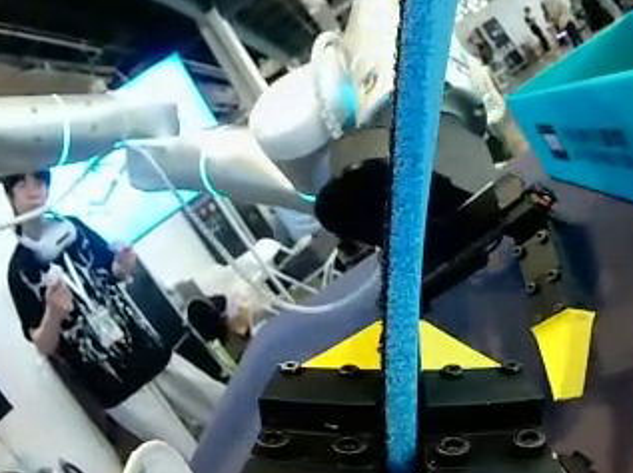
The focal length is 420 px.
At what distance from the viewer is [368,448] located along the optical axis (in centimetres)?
7.2

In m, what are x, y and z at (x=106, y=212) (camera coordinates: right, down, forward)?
(-0.990, -0.074, 1.802)

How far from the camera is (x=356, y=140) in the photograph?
0.212 metres

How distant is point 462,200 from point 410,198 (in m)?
0.171

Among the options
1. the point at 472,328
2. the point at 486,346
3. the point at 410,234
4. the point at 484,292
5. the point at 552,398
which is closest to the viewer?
the point at 410,234

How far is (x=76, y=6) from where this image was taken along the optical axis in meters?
4.514

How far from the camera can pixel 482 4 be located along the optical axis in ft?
20.864

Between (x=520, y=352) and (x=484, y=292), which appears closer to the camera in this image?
(x=520, y=352)

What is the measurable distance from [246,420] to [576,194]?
1.736 feet

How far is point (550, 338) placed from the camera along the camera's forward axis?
0.518ft

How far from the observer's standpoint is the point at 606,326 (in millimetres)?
252

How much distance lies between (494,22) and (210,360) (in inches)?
270.54

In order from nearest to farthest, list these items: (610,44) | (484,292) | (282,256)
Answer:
(484,292) → (610,44) → (282,256)

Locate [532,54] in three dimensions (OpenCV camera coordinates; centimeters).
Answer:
(366.4, -310.3, 606.3)

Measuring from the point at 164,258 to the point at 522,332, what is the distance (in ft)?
12.524

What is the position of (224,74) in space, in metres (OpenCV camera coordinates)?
(-1.699, -2.738, 6.885)

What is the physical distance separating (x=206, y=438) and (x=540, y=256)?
0.562 metres

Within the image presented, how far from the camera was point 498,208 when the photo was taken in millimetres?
202

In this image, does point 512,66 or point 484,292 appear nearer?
point 484,292

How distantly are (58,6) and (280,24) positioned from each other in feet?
14.563

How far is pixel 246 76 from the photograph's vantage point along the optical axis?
6.471m

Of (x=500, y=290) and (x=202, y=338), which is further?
(x=202, y=338)

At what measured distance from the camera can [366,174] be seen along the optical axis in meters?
0.202
